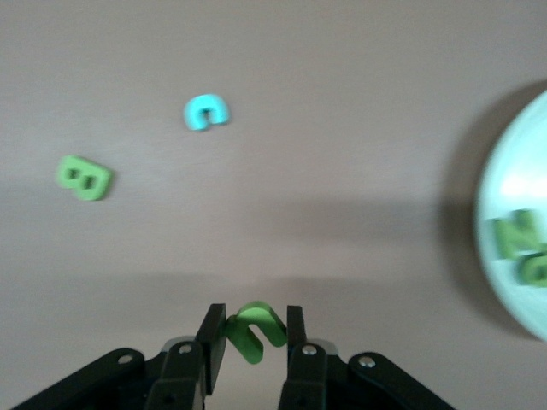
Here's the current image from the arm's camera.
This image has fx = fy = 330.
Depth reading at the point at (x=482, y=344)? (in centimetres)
24.9
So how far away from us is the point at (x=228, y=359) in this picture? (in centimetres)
24.0
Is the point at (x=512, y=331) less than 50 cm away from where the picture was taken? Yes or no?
Yes
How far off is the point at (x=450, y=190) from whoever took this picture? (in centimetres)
24.0
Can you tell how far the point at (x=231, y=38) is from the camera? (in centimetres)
22.7
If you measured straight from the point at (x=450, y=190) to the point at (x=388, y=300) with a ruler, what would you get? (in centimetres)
9.2
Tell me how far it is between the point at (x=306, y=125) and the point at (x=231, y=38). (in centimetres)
7.9
